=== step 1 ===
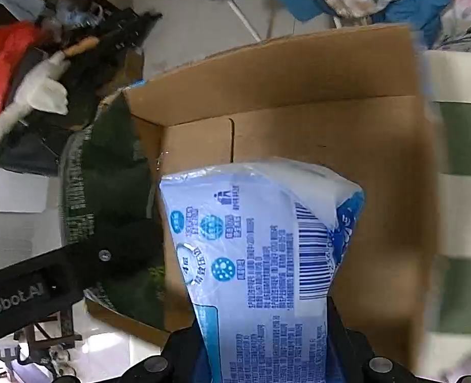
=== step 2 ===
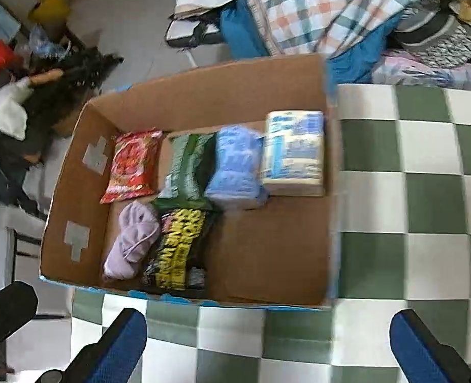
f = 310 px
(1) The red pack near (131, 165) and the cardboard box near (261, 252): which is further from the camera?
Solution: The red pack.
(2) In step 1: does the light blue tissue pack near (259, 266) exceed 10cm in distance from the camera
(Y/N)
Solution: N.
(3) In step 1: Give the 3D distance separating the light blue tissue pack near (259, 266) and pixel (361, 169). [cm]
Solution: 23cm.
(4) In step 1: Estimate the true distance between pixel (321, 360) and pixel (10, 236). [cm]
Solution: 155cm.
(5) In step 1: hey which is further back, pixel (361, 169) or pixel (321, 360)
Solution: Pixel (361, 169).
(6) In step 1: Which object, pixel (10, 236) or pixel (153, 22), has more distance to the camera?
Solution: Pixel (153, 22).
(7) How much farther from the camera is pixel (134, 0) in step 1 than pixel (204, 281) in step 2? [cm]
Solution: 161cm.
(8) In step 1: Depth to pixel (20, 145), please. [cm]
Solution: 148cm.
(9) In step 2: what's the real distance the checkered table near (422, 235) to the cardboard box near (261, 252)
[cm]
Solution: 19cm.
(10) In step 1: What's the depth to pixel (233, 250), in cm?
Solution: 9cm.
